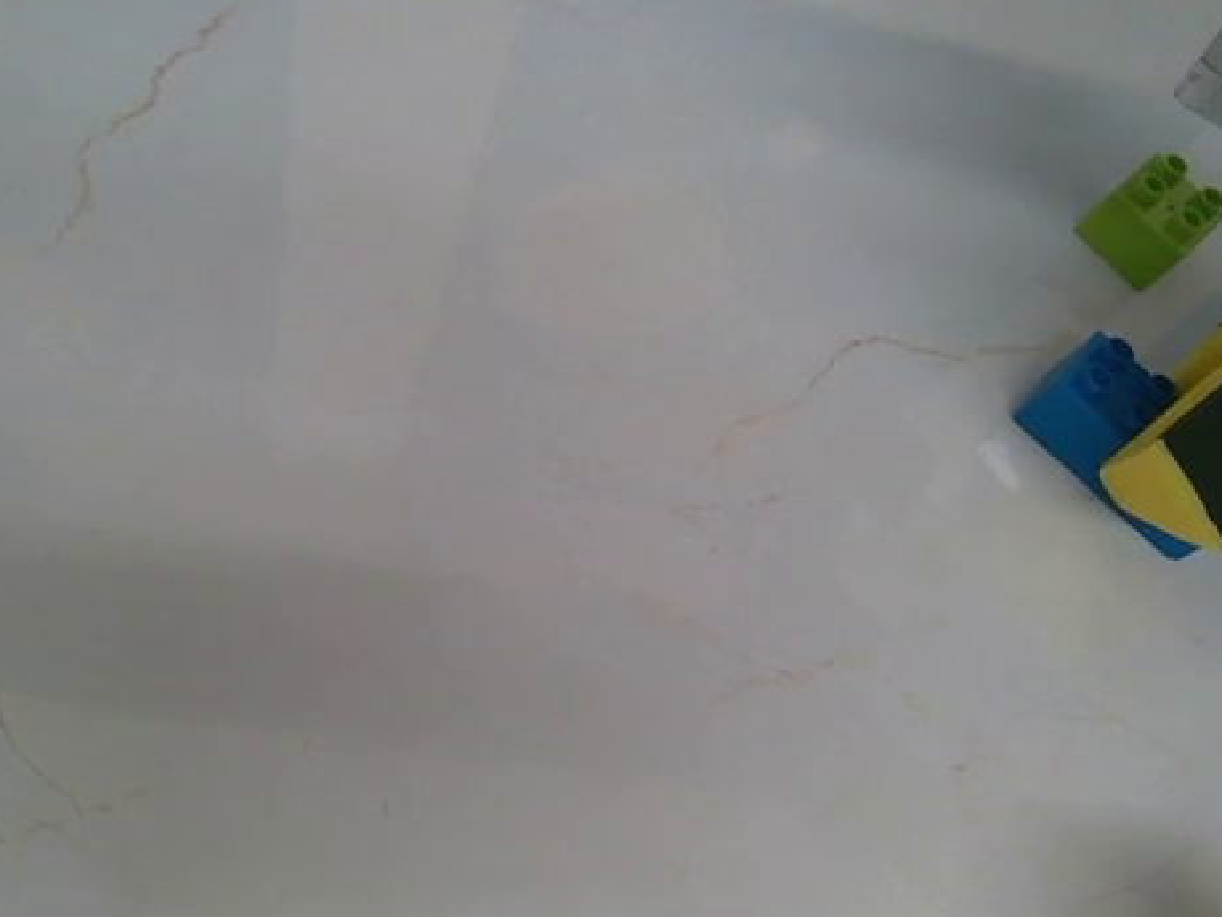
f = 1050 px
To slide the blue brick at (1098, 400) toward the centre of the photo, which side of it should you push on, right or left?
right
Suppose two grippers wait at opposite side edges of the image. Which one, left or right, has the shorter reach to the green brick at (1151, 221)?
right
